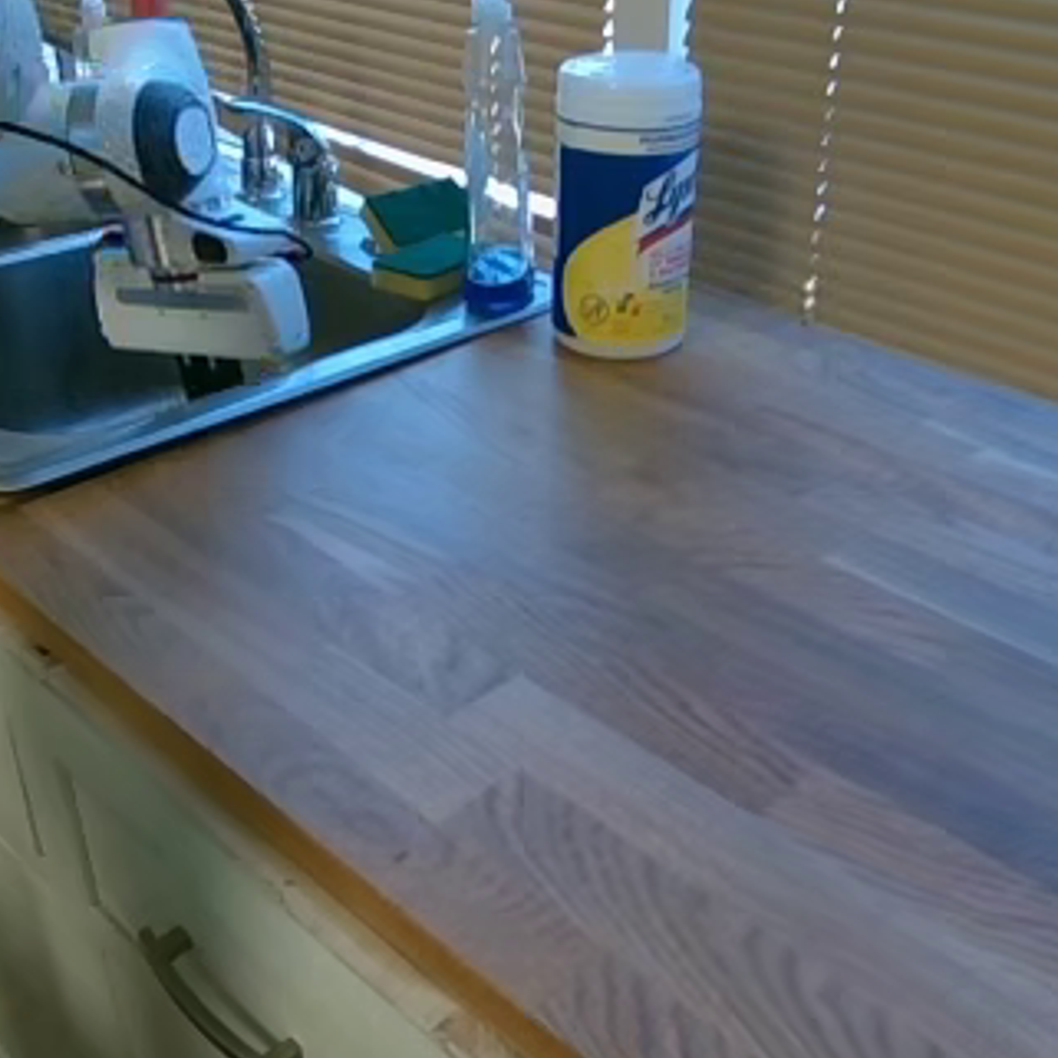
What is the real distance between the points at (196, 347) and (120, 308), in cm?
8.2
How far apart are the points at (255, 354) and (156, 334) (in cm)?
10.4
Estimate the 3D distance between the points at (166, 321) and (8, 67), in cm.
39.8
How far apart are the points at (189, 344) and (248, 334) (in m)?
0.07
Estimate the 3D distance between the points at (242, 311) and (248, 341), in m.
0.02
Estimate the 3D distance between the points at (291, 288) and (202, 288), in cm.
7.4
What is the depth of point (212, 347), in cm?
103.8
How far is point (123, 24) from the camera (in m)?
0.92
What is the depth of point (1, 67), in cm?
65.4
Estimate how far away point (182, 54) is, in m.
0.94
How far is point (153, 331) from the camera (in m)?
1.06
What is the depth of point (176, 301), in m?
1.04
